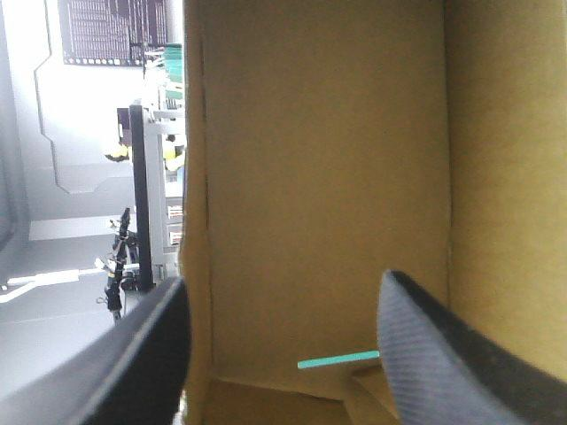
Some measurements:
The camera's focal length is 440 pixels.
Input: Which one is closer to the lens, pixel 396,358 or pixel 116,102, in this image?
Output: Pixel 396,358 is closer.
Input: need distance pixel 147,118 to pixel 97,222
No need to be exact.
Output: approx 3.7m
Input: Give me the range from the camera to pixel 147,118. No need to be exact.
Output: The camera is 1.8m from pixel 147,118.
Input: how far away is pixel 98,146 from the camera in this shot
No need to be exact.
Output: 5.0m from the camera.
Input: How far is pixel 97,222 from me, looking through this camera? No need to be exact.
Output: Around 5.0m.
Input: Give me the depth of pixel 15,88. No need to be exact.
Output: That's 4.7m.
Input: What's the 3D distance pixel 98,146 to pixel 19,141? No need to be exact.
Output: Best guess: 0.8m.
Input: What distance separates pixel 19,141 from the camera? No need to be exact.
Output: The depth is 4.8m.
